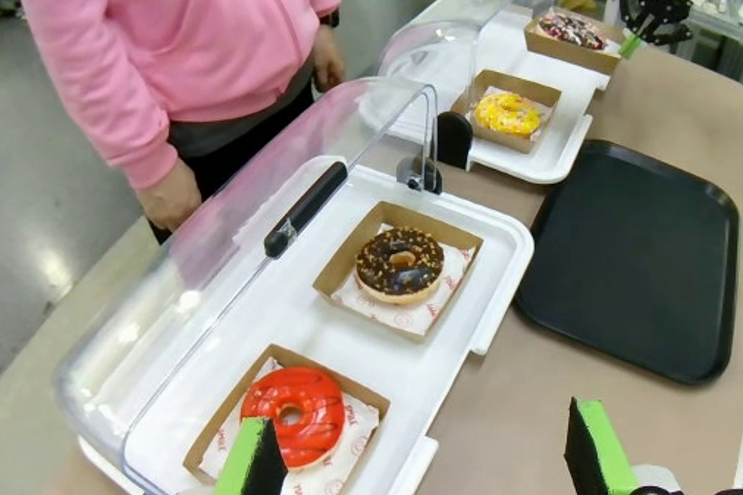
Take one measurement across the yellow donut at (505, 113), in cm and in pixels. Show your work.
Actual size: about 9.2 cm
Edge pixels: (477, 104), (540, 122)
Size in pixels = sqrt((540 - 477)^2 + (122 - 104)^2) = 66 px
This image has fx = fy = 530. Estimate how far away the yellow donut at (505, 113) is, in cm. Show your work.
Distance = focal length * actual size / size in pixels = 530 * 9.2 / 66 = 73.9 cm
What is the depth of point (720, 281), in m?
0.574
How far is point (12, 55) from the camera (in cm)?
280.6
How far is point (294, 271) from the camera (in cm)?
58.1
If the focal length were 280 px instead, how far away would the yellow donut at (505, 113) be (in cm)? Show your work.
Distance = focal length * actual size / size in pixels = 280 * 9.2 / 66 = 39.0 cm
